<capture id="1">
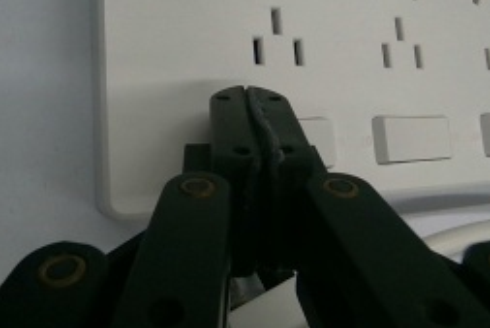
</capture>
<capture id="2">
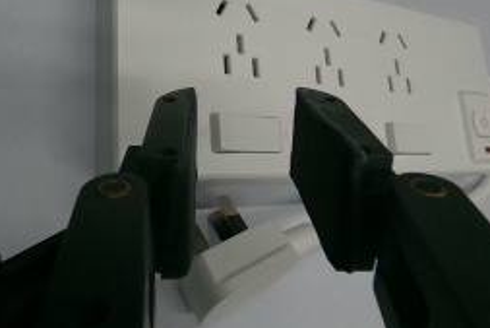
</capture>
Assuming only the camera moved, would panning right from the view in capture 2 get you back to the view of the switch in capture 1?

no

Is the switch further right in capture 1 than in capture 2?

yes

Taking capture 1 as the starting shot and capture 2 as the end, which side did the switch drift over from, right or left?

right

